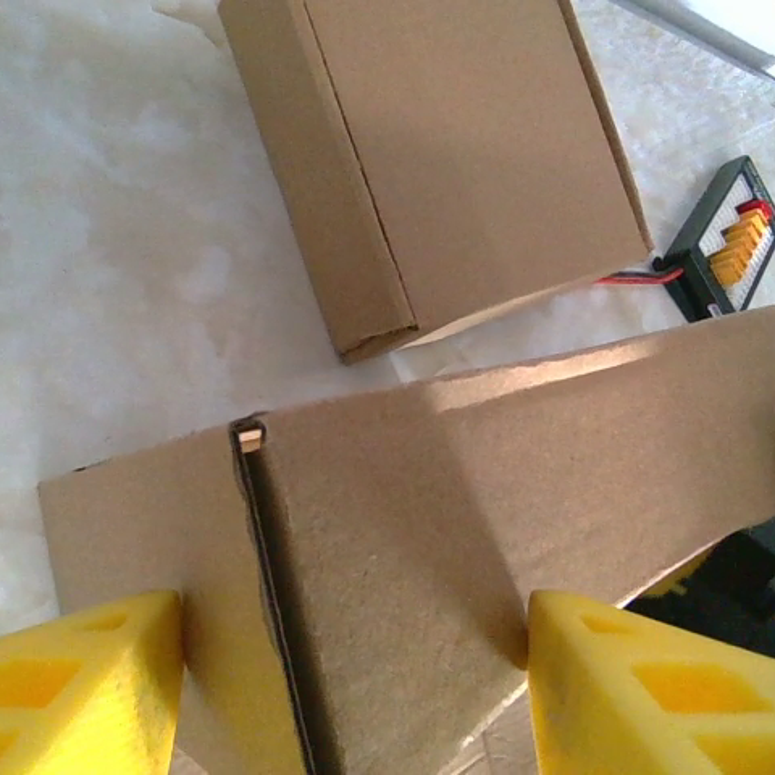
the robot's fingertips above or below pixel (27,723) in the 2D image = above
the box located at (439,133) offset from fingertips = 1.3 in to the right, 2.2 in up and 7.4 in forward
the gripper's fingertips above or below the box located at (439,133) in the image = below
